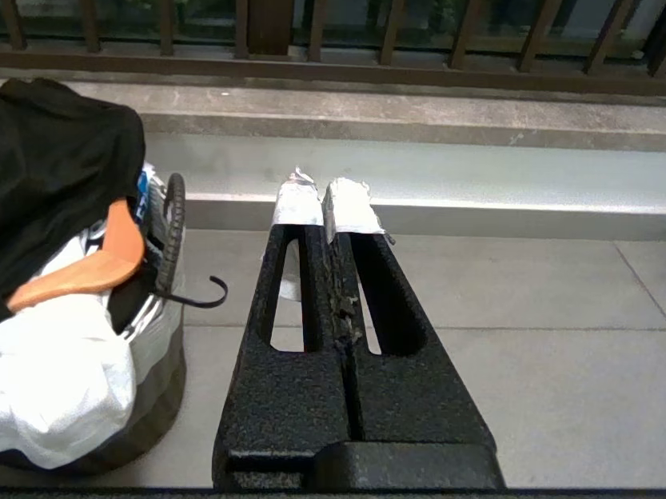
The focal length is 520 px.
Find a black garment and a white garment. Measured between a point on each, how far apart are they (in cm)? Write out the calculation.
Black garment: pixel (6, 172), depth ≈ 50.5 cm
White garment: pixel (49, 389), depth ≈ 38.5 cm
Difference across the image ≈ 19.6 cm
Depth difference = 50.5 - 38.5 = 12.0 cm
Distance = √(difference across the image² + depth difference²) = √(19.6² + 12.0²) = 23.0 cm
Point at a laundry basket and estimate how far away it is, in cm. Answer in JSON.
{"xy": [152, 333], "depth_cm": 48.0}
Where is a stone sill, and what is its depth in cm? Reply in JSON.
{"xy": [191, 105], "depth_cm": 85.1}
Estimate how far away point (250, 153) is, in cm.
92.1
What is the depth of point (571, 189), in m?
0.959
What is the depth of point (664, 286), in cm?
94.0
